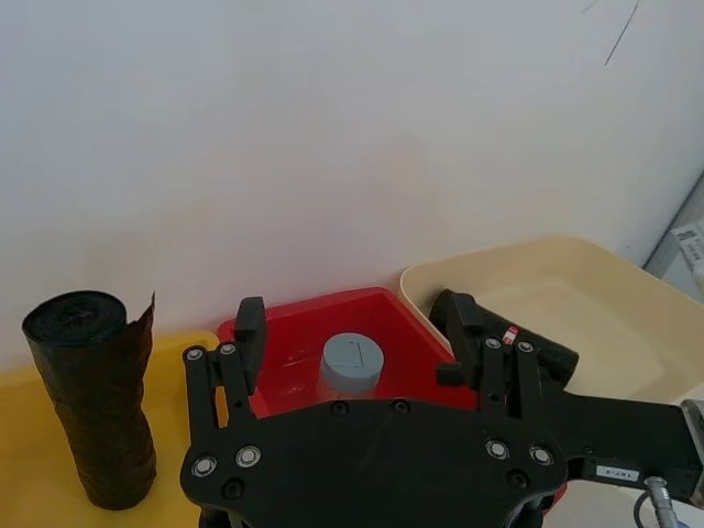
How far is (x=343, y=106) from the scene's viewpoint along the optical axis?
33.0cm

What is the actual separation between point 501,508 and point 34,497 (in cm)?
34.5

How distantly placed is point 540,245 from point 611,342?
0.477 ft

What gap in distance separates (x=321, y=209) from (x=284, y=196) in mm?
39

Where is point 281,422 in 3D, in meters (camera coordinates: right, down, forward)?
(-0.018, 0.040, 0.106)

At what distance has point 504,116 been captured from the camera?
42.3 centimetres

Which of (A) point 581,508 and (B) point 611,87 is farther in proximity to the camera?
(B) point 611,87

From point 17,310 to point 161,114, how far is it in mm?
167

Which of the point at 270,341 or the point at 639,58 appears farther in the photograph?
the point at 639,58

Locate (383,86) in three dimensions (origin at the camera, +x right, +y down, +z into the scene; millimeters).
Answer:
(23, -134, 338)

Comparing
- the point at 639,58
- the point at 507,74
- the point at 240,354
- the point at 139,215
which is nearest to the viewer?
the point at 240,354

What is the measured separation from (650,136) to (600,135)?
0.404ft

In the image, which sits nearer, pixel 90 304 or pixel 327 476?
pixel 327 476

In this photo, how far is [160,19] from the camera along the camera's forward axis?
0.796 ft

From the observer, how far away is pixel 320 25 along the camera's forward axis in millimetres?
289

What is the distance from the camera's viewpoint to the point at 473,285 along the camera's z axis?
0.54m

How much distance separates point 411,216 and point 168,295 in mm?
236

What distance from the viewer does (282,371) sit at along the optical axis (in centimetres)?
41.8

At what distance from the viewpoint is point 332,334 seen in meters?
0.43

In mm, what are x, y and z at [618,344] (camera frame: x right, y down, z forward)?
(321, 106, 521)

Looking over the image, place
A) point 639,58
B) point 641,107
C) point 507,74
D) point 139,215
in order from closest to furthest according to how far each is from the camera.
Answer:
point 139,215 → point 507,74 → point 639,58 → point 641,107

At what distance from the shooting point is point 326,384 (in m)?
0.34

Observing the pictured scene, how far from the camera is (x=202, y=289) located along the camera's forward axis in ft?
1.17
